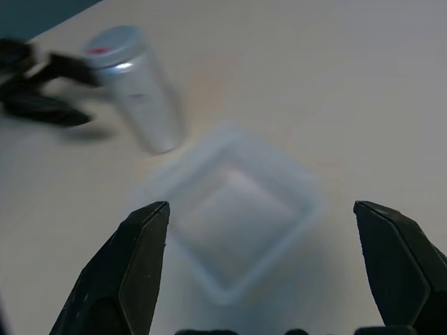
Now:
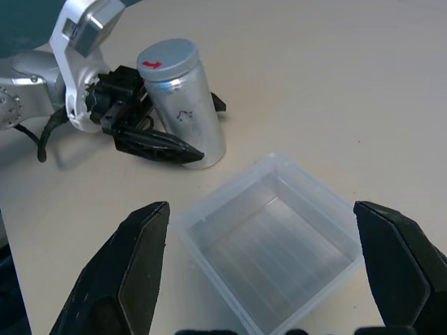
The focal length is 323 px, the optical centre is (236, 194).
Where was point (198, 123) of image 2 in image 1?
[151, 105]
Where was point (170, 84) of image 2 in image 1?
[118, 68]
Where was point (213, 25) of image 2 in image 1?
[170, 18]
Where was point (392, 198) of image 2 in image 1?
[340, 156]
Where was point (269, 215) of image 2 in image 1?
[228, 186]
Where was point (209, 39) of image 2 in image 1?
[167, 31]
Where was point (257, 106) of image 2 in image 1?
[214, 88]
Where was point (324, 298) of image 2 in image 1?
[280, 253]
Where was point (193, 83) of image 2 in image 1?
[140, 66]
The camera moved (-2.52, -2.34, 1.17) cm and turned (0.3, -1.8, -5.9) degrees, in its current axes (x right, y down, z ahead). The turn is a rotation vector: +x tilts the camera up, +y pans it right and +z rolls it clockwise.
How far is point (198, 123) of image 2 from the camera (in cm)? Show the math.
Match in image 1: (151, 105)
Lens distortion: small
Without the rotation = (151, 105) rotated by (-0.3, 1.8, 5.9) degrees = (171, 100)
Shift in x = 171 - 198 = -27 px
Pixels from centre = 171 - 236 = -65 px
Depth = (focal length × move right - pixels from centre × move ahead) / shift = (323 × (-2.52) - (-65) × 1.17) / (-27) = (-813.96 - (-76.05)) / (-27) = -737.91 / (-27) = 27.3 cm
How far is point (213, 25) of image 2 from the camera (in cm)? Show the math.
Match in image 1: (170, 18)
Lens distortion: small
Without the rotation = (170, 18) rotated by (-0.3, 1.8, 5.9) degrees = (199, 16)
Shift in x = 199 - 213 = -14 px
Pixels from centre = 199 - 236 = -37 px
Depth = (focal length × move right - pixels from centre × move ahead) / shift = (323 × (-2.52) - (-37) × 1.17) / (-14) = (-813.96 - (-43.29)) / (-14) = -770.67 / (-14) = 55.0 cm
